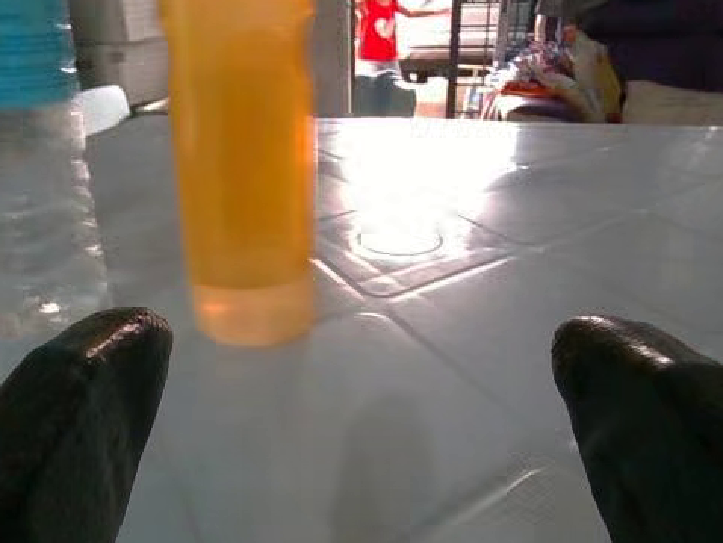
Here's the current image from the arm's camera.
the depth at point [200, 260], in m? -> Close to 0.242 meters.
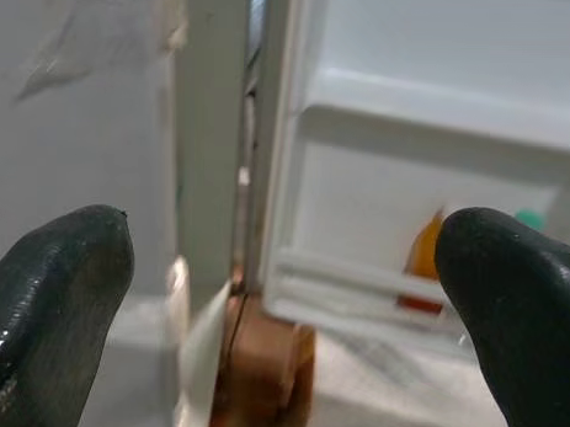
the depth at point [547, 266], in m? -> Close to 0.076 meters.
